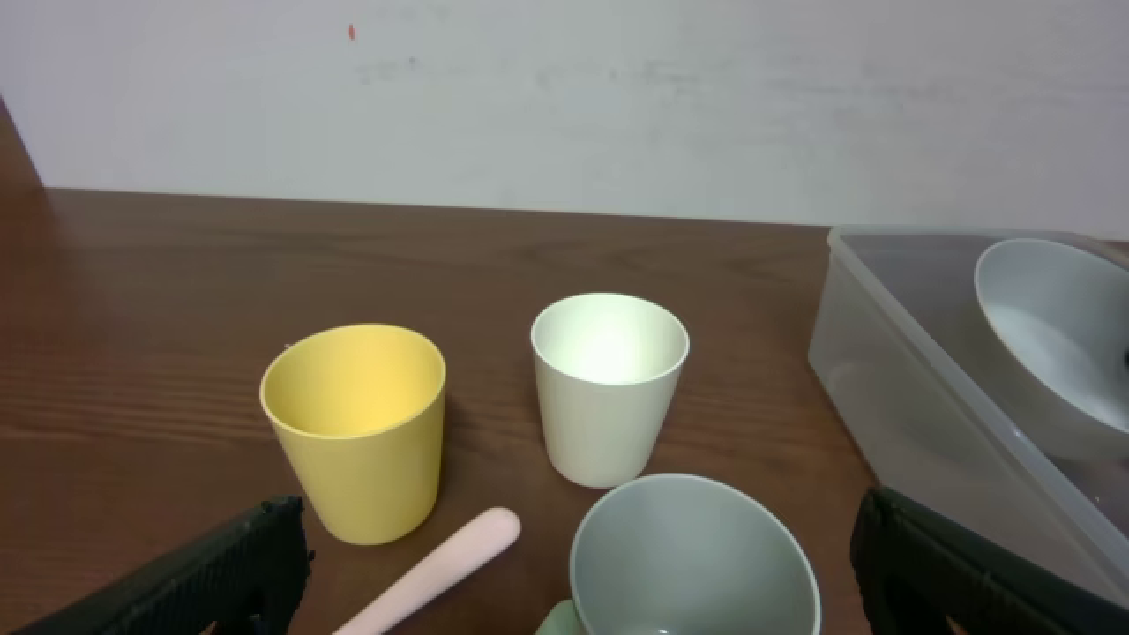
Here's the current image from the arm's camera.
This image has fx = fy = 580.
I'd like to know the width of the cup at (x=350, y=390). Roughly 6.7 cm.
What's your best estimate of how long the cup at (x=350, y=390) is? Roughly 10.1 cm.
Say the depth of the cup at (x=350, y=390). Roughly 28.4 cm.
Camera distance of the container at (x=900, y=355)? Roughly 28.2 cm.
